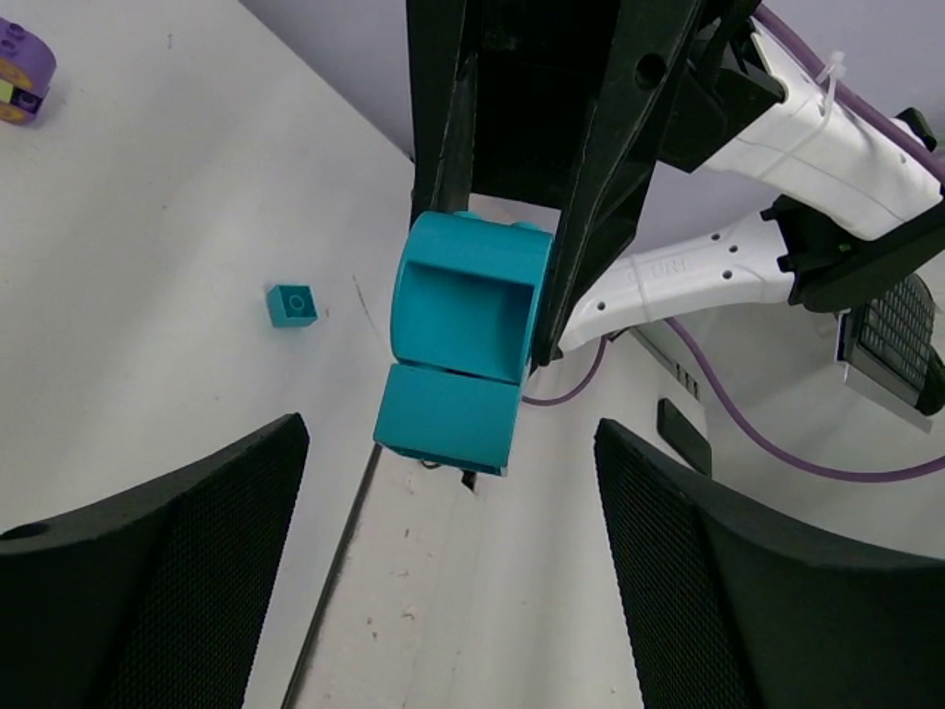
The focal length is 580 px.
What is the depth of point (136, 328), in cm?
41.0
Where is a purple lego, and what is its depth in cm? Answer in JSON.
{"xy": [27, 62], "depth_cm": 36.7}
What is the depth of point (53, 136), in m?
0.417
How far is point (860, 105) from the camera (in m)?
0.336
